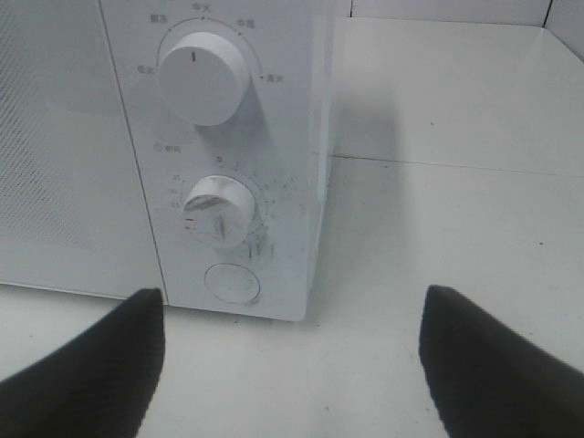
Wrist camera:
<question>If the microwave at column 165, row 123 were nudged toward the picture's centre line, which way would it travel, right or left?</question>
<answer>right</answer>
<question>Which direction of camera yaw, left or right, would take the microwave at column 165, row 123 farther from the middle of the image?</question>
<answer>right</answer>
